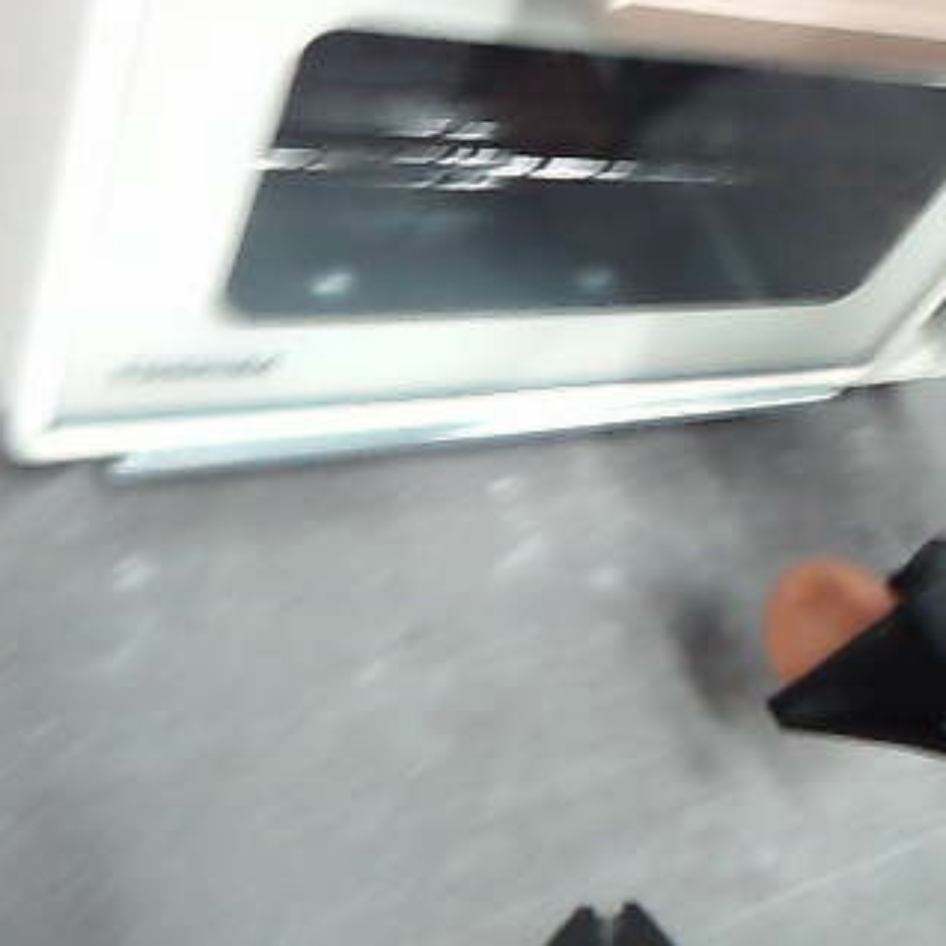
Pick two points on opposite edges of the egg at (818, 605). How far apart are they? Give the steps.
True size ≈ 3.9 cm
Opposite edges: (765, 645), (866, 571)
Size in the image = √((866 − 765)² + (645 − 571)²) = 125 px
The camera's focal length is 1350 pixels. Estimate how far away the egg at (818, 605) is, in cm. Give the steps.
Depth = focal length × true size / size in the image = 1350 × 3.9 / 125 = 42.1 cm
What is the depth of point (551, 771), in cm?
39.0
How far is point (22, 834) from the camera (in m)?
0.314
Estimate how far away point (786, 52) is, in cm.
28.8
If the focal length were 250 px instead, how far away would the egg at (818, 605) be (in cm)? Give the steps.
Depth = focal length × true size / size in the image = 250 × 3.9 / 125 = 7.8 cm
